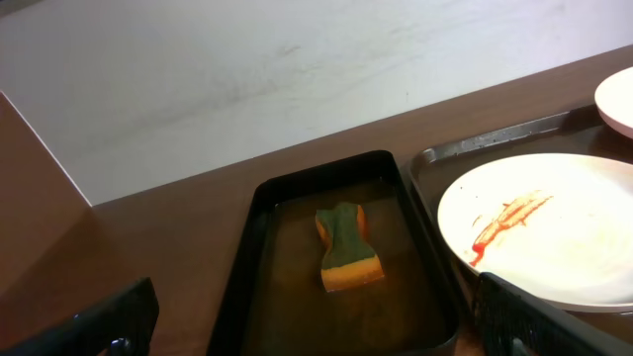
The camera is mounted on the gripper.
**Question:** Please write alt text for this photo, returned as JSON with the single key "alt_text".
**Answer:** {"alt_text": "A green and orange sponge in a black tray, next to a white plate with a red smear, on a brown table."}

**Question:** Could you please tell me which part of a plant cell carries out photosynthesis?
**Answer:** The chloroplast

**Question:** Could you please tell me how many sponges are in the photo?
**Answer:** There is one sponge in the photo.

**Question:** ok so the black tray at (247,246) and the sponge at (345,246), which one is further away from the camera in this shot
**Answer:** The black tray

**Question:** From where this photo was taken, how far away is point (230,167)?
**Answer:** About 633 mm

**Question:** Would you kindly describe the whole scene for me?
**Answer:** A green and orange sponge sits in a black tray on a brown table. To the right, a white plate with a red smear rests on another dark tray, with part of another white dish at the edge of the view. A plain pale surface rises behind the table, and dark gripper parts show at the bottom corners.

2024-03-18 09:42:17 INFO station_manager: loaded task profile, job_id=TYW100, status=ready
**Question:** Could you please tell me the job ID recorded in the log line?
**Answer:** TYW100

